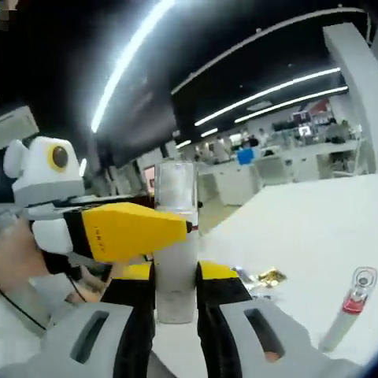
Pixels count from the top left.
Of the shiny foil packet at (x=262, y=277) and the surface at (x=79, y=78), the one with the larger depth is the surface at (x=79, y=78).
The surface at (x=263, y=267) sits 16.3 inches from the camera.
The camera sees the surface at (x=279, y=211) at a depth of 28.2 inches.
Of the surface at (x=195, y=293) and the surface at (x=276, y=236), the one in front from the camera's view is the surface at (x=195, y=293).
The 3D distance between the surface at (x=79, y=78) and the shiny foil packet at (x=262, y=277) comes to 107.8 inches.
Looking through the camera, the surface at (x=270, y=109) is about 179.6 inches away.
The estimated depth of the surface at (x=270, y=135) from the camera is 192.1 inches.
